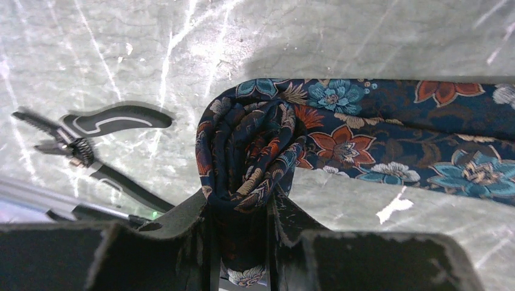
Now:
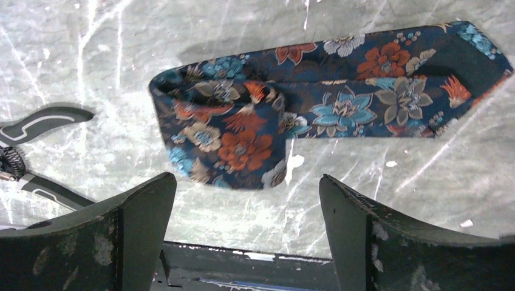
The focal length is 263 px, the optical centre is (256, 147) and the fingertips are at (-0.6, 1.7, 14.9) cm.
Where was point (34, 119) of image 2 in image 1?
[109, 118]
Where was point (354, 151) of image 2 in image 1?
[484, 210]
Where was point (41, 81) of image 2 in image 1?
[119, 77]
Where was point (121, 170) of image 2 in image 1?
[191, 176]
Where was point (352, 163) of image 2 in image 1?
[475, 220]
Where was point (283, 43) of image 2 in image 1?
[440, 77]
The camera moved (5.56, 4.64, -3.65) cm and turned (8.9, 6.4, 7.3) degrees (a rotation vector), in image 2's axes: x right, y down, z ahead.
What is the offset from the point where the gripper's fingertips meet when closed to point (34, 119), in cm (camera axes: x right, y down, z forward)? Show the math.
In image 1: (109, 118)
Lens distortion: small
With the camera's turn undone = (109, 118) rotated by (-8.9, -6.4, -7.3) degrees = (68, 181)
Shift in y = 181 − 119 = 62 px
Pixels from centre = 181 − 147 = 34 px
Depth = (focal length × move down − pixels from centre × move ahead) ÷ shift = (263 × 4.64 − 34 × (-3.65)) ÷ 62 = (1220.32 − (-124.1)) ÷ 62 = 1344.42 ÷ 62 = 21.7 cm
Right of the camera ≈ -18.6 cm
Down from the camera ≈ -2.3 cm
From the fingertips = (right, down, depth) − fingertips = (-18.6, -2.3, 21.7) − (-0.6, 1.7, 14.9) = (-18.0, -4.0, 6.8) cm
Would the fingertips close on that exact spot? no
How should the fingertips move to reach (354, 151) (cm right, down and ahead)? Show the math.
In image 1: (484, 210)
Lens distortion: small
With the camera's turn undone = (484, 210) rotated by (-8.9, -6.4, -7.3) degrees = (453, 221)
Shift in x = 453 − 354 = 99 px
Pixels from centre = 453 − 256 = 197 px
Depth = (focal length × move right − pixels from centre × move ahead) ÷ shift = (263 × 5.56 − 197 × (-3.65)) ÷ 99 = (1462.28 − (-719.05)) ÷ 99 = 2181.33 ÷ 99 = 22.0 cm
Right of the camera = (x − centre x) × depth ÷ focal length = (354 − 256) × 22.0 ÷ 263 = 8.2 cm
Down from the camera = (y − centre y) × depth ÷ focal length = (151 − 147) × 22.0 ÷ 263 = 0.3 cm
From the fingertips = (right, down, depth) − fingertips = (8.2, 0.3, 22.0) − (-0.6, 1.7, 14.9) = (8.8, -1.4, 7.1) cm
Would the fingertips close on that exact spot? no
